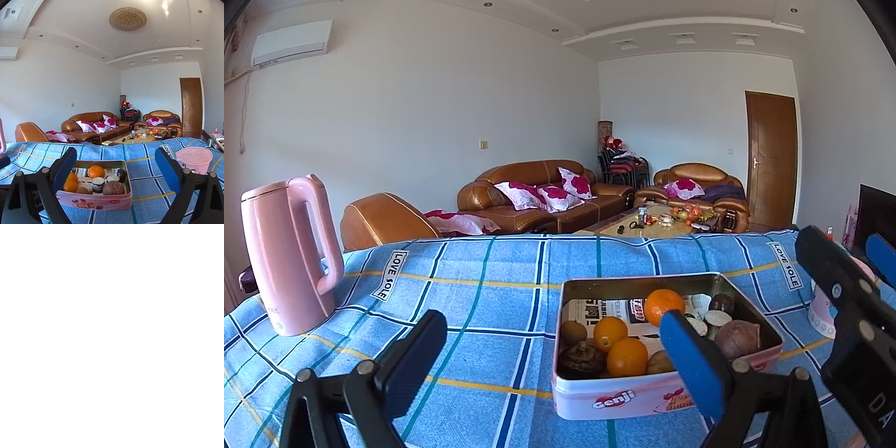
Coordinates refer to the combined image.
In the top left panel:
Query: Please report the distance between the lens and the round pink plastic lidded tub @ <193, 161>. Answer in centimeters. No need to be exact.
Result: 16
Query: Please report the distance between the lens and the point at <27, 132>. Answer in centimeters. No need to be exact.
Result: 91
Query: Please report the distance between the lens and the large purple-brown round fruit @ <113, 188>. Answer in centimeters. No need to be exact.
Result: 17
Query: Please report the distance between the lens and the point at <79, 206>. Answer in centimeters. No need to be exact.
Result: 14
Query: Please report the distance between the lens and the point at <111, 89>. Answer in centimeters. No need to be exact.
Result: 423
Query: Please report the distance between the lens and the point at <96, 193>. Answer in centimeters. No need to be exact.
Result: 19
